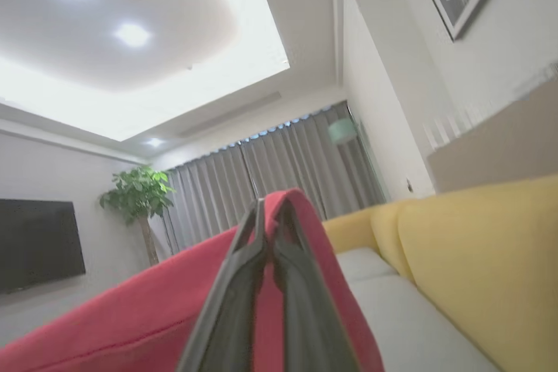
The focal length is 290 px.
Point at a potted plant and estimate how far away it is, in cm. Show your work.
Pixel: (135, 198)
Edges: (128, 224), (171, 187)
Size in the image = sqrt((171 - 128)^2 + (224 - 187)^2) = 57 px
Physical size ≈ 66.8 cm
Distance from the camera = focal length * physical size / size in the image = 290 * 66.8 / 57 = 339.9 cm
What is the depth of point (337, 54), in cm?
297.9
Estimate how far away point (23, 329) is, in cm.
206.3
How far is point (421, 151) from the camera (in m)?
1.67
